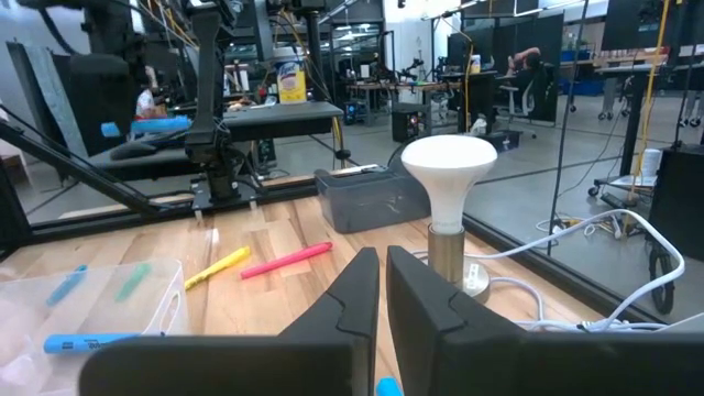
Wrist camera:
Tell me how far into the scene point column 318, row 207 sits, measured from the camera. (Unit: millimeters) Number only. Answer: 712
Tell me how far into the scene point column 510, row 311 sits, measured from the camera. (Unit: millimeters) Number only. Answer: 371
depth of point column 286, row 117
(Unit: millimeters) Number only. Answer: 1022
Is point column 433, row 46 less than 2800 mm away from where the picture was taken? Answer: No
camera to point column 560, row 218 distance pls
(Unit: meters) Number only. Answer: 2.560
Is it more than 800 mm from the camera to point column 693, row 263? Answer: Yes
